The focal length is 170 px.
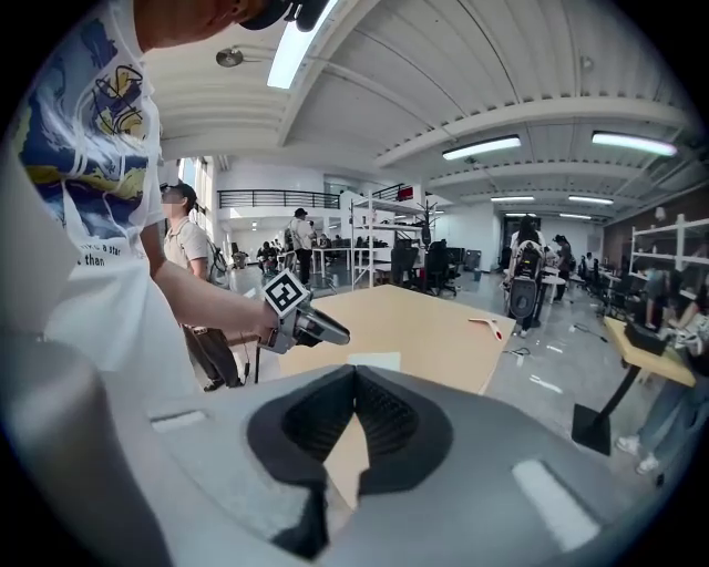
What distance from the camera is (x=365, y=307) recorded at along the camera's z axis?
0.99 meters

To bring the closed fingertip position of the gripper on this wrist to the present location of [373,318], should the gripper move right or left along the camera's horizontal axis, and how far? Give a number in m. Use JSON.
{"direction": "right", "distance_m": 0.094}

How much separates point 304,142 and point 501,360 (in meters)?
3.89

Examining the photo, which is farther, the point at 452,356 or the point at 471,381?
the point at 452,356

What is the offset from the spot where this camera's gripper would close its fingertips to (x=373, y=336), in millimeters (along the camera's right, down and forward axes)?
(78, 176, 564)

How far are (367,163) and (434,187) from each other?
90.82 inches

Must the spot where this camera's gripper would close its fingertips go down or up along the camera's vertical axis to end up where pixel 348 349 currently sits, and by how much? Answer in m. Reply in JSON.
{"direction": "down", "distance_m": 0.201}

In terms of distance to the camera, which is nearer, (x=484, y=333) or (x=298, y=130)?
(x=484, y=333)

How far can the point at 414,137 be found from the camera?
211.6 cm

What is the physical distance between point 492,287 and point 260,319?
5.15m

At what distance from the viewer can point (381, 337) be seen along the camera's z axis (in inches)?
25.85

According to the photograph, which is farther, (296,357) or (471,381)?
(296,357)

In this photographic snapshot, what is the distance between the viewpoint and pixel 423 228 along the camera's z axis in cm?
216.1

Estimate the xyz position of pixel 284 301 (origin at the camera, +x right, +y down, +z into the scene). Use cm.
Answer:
(-13.2, 3.7, 28.7)

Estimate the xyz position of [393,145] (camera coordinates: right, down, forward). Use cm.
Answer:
(65.1, -239.3, 242.2)

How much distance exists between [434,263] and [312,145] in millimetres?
2787

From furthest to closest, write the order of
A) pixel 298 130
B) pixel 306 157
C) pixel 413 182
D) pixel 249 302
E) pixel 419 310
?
pixel 413 182, pixel 306 157, pixel 298 130, pixel 419 310, pixel 249 302

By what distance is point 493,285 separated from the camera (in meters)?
3.93

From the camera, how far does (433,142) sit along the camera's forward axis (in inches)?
74.65

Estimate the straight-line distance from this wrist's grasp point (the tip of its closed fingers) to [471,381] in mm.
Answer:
480

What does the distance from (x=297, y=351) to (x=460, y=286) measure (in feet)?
14.82

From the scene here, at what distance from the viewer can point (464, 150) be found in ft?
5.78

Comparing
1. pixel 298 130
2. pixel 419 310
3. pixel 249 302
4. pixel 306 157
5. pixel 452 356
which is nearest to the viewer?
pixel 249 302

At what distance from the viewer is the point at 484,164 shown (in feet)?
8.42

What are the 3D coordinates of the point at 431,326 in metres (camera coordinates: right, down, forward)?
(0.340, 0.205, 0.709)

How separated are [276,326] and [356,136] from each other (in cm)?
306.3

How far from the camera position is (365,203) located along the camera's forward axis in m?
2.74
